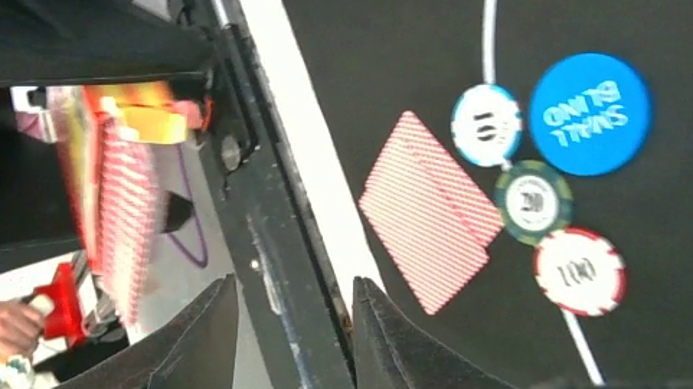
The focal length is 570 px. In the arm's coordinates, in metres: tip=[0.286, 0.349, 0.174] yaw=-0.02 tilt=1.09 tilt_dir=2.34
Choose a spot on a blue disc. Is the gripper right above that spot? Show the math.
Blue disc: at (591, 100)
Going straight down, the gripper lands at: (601, 214)
Error right in the image ~ -0.005 m
Error up in the image ~ 0.048 m
Image right, in the arm's axes = (cos(yaw), sin(yaw)) = (cos(-0.02), sin(-0.02)) = (1.000, -0.020)
Image up, in the arm's axes = (-sin(yaw), cos(yaw)) = (0.020, 1.000)
Move = error right * image right + error up * image up = -0.005 * (1.000, -0.020) + 0.048 * (0.020, 1.000) = (-0.004, 0.048) m
Goal = tip + move = (0.286, 0.349) + (-0.004, 0.048) = (0.282, 0.397) m
Length of the move = sqrt((-0.004)**2 + 0.048**2) = 0.048 m
Lined up (within 0.02 m)? 0.048 >= 0.02, so no
